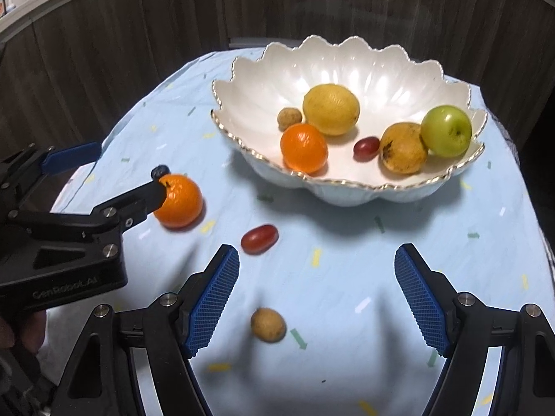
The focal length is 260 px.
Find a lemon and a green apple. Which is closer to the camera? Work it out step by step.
Lemon: at (329, 105), depth ≈ 23.5 cm
Green apple: at (445, 125), depth ≈ 19.1 cm
Comparison: 19.1 < 23.5
Answer: green apple
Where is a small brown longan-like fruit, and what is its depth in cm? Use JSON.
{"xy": [267, 324], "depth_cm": 13.4}
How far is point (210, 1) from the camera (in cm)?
58.6
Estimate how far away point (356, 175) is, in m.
0.234
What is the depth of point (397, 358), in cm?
13.2
